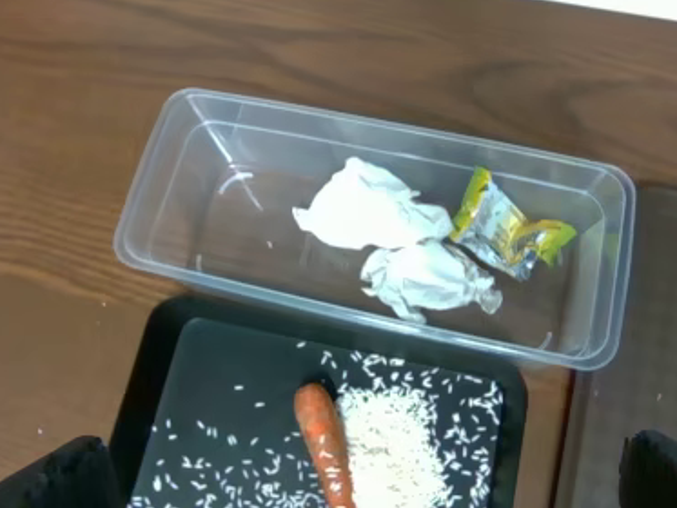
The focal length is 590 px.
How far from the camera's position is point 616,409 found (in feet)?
1.344

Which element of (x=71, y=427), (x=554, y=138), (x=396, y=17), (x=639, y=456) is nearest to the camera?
(x=639, y=456)

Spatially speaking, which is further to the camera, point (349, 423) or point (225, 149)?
point (225, 149)

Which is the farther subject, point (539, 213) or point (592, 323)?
point (539, 213)

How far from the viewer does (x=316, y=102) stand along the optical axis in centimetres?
51.4

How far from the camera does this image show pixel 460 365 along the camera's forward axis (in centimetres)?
42.4

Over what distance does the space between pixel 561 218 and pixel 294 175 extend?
212 millimetres

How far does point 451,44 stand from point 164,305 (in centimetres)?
32.9

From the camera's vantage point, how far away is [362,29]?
1.745 ft

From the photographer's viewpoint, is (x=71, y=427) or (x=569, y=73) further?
(x=569, y=73)

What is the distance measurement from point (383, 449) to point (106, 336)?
23.2cm

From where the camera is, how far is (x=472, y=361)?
41.9 cm

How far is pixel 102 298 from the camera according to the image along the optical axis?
1.566 feet

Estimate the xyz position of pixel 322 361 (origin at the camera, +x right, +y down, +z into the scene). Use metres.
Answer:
(-0.012, 0.080, 0.441)

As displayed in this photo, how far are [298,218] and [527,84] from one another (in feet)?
0.755

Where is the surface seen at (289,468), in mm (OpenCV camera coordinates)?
(-35, 153, 420)

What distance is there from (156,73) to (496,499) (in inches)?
17.78

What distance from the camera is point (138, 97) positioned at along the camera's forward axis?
533mm

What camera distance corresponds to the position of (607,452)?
40.2 centimetres

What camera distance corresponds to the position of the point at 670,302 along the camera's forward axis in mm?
428

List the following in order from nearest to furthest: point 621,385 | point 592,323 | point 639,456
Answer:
point 639,456 → point 592,323 → point 621,385

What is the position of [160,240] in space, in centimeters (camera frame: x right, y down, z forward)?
(-12.4, -1.0, 41.6)

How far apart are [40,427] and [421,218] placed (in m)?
0.325
